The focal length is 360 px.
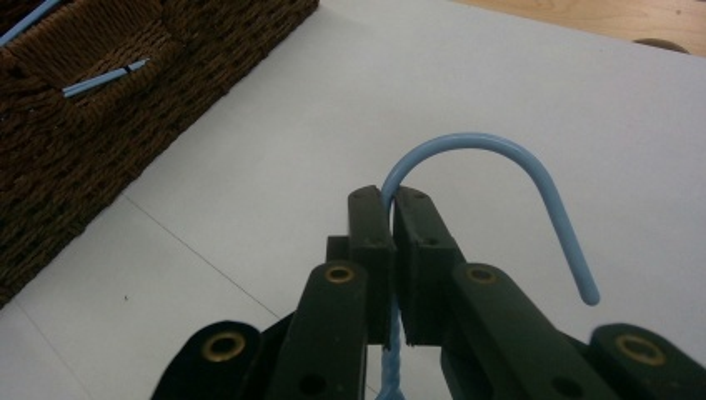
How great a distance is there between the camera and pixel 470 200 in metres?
0.22

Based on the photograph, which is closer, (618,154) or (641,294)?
(641,294)

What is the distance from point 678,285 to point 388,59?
0.24 meters

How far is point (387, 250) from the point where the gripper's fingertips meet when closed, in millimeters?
35

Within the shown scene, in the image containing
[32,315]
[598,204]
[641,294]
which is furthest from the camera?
[32,315]

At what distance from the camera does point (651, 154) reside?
0.715 feet

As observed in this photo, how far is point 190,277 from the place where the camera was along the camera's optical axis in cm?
22.5

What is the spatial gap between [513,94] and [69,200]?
31.6cm

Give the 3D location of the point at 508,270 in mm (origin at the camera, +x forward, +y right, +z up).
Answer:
(197, 85, -39)

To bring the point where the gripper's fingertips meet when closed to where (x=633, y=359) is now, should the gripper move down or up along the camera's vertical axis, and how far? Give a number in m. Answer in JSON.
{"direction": "down", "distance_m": 0.017}

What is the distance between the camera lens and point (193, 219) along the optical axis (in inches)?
9.75

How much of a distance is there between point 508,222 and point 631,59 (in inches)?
6.48

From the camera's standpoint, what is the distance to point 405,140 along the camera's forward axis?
0.25 metres

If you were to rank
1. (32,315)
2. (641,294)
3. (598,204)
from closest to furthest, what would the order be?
1. (641,294)
2. (598,204)
3. (32,315)

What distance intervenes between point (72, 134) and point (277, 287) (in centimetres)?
16.2

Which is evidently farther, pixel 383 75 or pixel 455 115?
pixel 383 75

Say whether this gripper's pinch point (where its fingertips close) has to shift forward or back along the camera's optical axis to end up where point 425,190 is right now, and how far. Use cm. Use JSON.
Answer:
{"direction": "forward", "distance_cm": 11.8}

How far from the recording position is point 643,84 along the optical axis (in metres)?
0.24

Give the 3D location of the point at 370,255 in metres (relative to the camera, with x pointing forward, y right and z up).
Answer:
(0.078, 0.004, -0.012)

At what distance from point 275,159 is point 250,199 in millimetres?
35

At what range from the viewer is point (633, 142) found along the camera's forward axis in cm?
22.4

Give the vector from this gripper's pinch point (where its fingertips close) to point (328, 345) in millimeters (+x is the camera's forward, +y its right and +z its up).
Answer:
(-59, -12, -15)

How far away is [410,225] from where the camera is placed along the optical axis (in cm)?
8.5

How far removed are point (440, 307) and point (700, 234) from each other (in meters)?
0.20

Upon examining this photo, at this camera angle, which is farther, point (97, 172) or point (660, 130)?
point (97, 172)

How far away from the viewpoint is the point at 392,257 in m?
0.08

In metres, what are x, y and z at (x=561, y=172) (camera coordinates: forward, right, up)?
(0.222, 0.129, 0.016)
